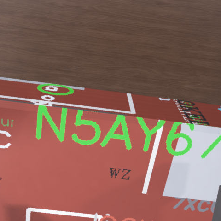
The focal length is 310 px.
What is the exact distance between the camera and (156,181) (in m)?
0.131

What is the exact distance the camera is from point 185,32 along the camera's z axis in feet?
2.788

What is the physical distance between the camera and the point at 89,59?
2.854 feet

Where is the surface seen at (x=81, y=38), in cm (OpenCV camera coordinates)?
(-7.8, -19.5, 84.5)

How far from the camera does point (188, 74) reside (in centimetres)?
89.9

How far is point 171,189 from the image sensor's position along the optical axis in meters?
0.133

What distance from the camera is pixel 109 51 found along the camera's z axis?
863 millimetres

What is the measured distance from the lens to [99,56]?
867mm

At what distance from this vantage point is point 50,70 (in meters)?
0.878

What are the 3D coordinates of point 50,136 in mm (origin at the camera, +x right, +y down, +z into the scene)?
(-23, 10, 120)

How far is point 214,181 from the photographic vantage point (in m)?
0.132

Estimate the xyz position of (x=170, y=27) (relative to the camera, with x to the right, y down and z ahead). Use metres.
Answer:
(0.159, -0.223, 0.842)

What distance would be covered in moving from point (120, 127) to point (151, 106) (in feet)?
0.066

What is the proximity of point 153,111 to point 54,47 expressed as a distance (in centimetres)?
76.4
